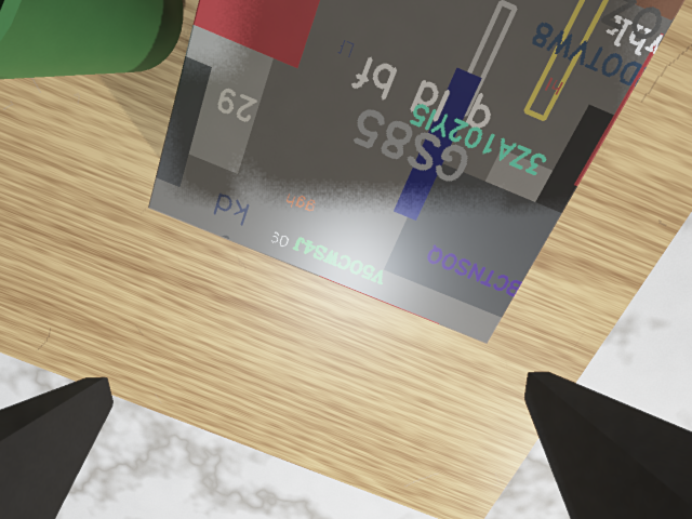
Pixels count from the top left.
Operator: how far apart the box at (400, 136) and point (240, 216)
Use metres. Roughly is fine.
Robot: 0.06
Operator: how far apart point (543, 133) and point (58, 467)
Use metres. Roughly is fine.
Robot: 0.16
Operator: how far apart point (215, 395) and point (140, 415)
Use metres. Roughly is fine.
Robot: 0.05
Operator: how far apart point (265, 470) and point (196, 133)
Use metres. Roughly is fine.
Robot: 0.18
